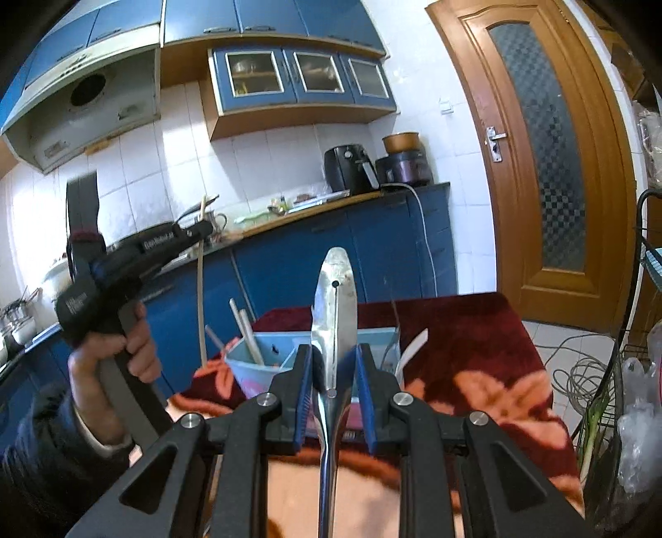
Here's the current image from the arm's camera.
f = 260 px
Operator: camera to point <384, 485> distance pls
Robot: about 178 millimeters
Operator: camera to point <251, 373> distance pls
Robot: about 249 millimeters
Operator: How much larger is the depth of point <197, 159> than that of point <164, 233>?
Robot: about 872 millimeters
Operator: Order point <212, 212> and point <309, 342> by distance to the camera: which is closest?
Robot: point <309, 342>
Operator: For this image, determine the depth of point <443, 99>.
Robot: about 1033 millimeters
